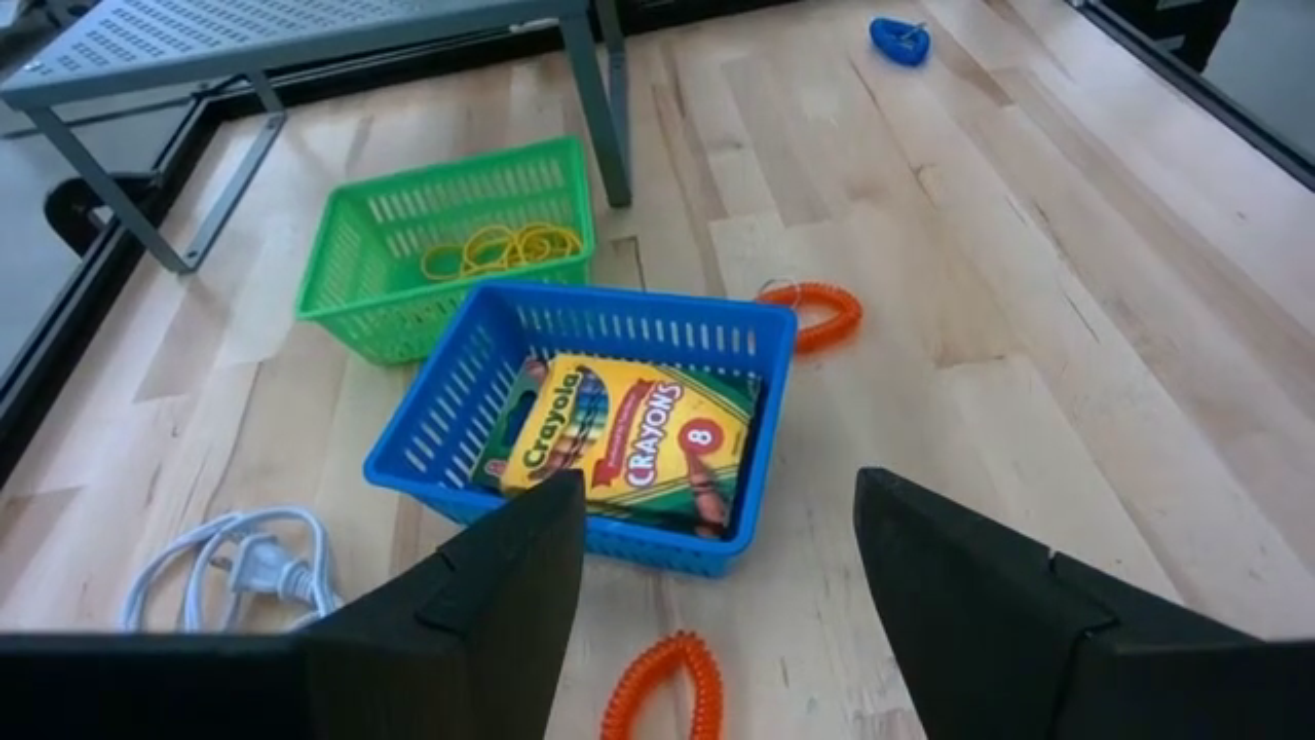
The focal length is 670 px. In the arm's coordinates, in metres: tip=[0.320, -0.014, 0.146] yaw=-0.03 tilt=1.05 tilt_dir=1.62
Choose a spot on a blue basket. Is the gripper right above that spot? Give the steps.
Blue basket: at (522, 319)
Spot straight below the gripper: (761, 722)
Error right in the picture ≈ -0.096 m
Error up in the picture ≈ 0.171 m
Picture right, in the arm's axes = (cos(yaw), sin(yaw)) = (cos(-0.03), sin(-0.03)) = (1.000, -0.030)
Picture up, in the arm's axes = (-sin(yaw), cos(yaw)) = (0.030, 1.000)
Move = error right × picture right + error up × picture up = -0.096 × (1.000, -0.030) + 0.171 × (0.030, 1.000) = (-0.091, 0.174) m
New position = tip + move = (0.320, -0.014) + (-0.091, 0.174) = (0.229, 0.160) m
Length of the move = √((-0.091)² + 0.174²) = 0.196 m
Lined up (within 0.02 m)? 0.196 ≥ 0.02, so no
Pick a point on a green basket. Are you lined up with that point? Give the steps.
Green basket: at (541, 181)
Spot straight below the gripper: (761, 722)
Error right in the picture ≈ -0.103 m
Error up in the picture ≈ 0.291 m
Picture right, in the arm's axes = (cos(yaw), sin(yaw)) = (cos(-0.03), sin(-0.03)) = (1.000, -0.030)
Picture up, in the arm's axes = (-sin(yaw), cos(yaw)) = (0.030, 1.000)
Move = error right × picture right + error up × picture up = -0.103 × (1.000, -0.030) + 0.291 × (0.030, 1.000) = (-0.094, 0.294) m
New position = tip + move = (0.320, -0.014) + (-0.094, 0.294) = (0.226, 0.280) m
Length of the move = √((-0.094)² + 0.294²) = 0.309 m
Lined up (within 0.02 m)? 0.309 ≥ 0.02, so no
